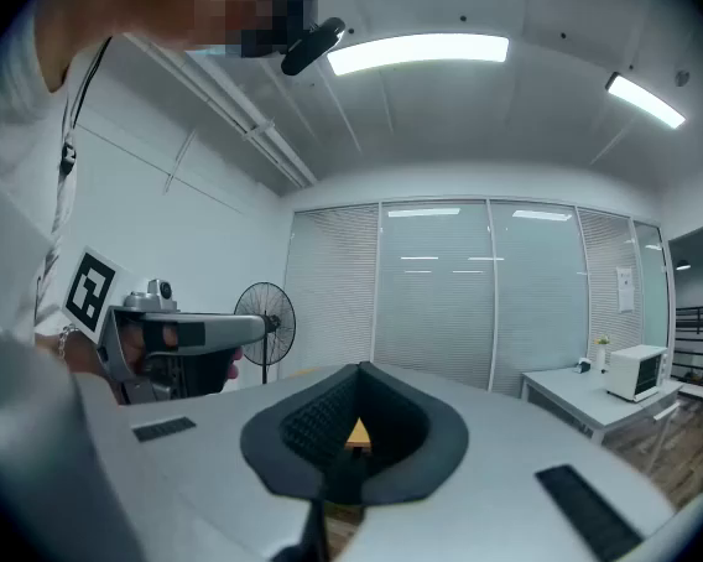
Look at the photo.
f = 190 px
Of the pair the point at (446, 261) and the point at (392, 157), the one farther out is the point at (392, 157).
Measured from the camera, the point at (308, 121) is 1.90 meters away.
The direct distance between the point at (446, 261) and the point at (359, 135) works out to 1.96 meters.
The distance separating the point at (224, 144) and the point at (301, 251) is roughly 1.44 meters.
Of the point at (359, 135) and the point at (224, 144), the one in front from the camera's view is the point at (224, 144).
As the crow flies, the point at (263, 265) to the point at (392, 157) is 1.94 meters.
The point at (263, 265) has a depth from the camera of 2.00 meters.
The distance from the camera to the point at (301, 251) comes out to 2.11 meters.
